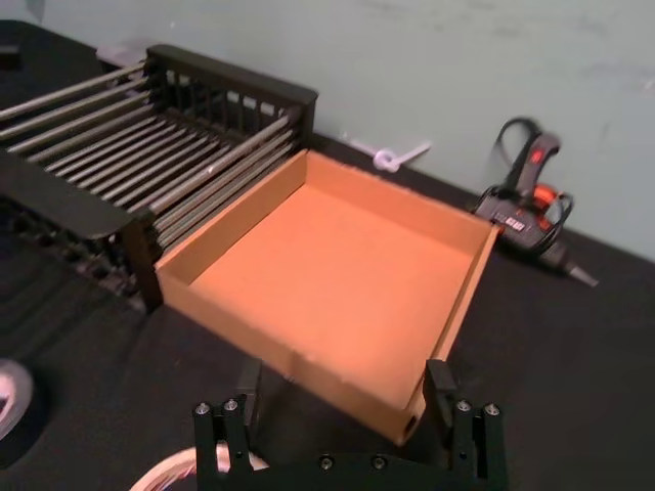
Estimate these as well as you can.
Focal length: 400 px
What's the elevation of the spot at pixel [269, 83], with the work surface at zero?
~0.087 m
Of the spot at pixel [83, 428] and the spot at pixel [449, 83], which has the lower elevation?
the spot at pixel [83, 428]
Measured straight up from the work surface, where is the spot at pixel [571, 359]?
~0.000 m
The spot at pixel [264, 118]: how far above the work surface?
~0.046 m
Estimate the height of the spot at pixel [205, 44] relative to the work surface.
~0.062 m
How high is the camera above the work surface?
~0.250 m
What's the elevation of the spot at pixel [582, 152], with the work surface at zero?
~0.083 m
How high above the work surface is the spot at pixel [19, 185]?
~0.087 m
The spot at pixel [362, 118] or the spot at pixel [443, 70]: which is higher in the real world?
the spot at pixel [443, 70]
